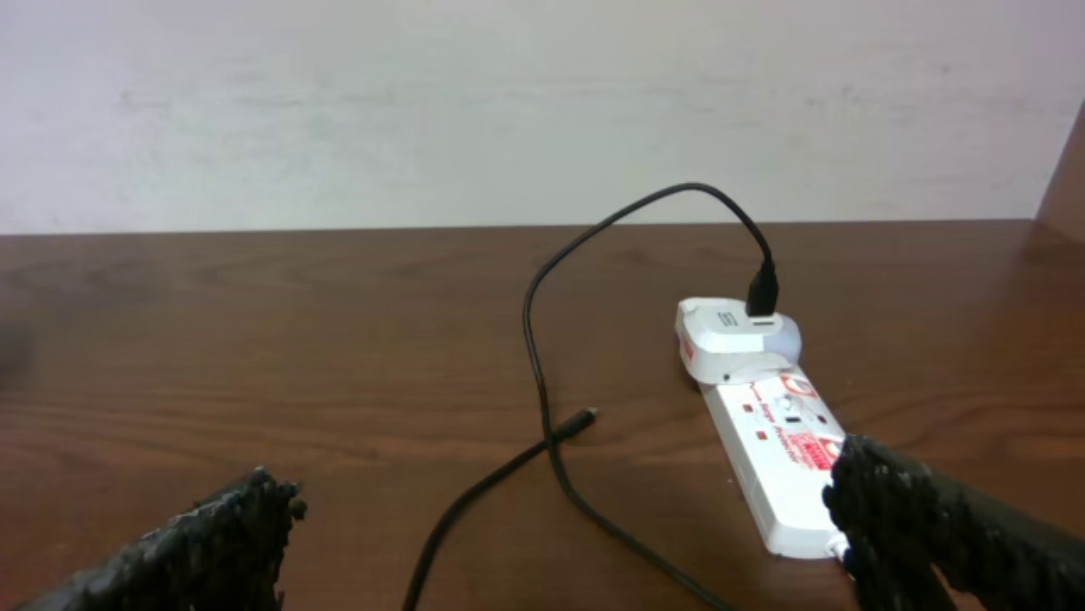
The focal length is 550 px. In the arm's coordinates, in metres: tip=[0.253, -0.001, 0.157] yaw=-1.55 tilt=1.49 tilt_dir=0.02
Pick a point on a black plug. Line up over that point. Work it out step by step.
Black plug: at (763, 287)
Going straight down, the gripper lands: below the image
Gap right in the image ~ 0.138 m
Gap up in the image ~ 0.234 m
Image right, in the arm's axes = (cos(yaw), sin(yaw)) = (cos(-1.55), sin(-1.55)) = (0.021, -1.000)
Image up, in the arm's axes = (-sin(yaw), cos(yaw)) = (1.000, 0.021)
Move = gap right * image right + gap up * image up = 0.138 * (0.021, -1.000) + 0.234 * (1.000, 0.021) = (0.237, -0.133) m
Goal = tip + move = (0.253, -0.001) + (0.237, -0.133) = (0.490, -0.134) m
Length of the move = sqrt(0.237**2 + (-0.133)**2) = 0.272 m
Lined up before the move (within 0.02 m)? 0.272 >= 0.02, so no
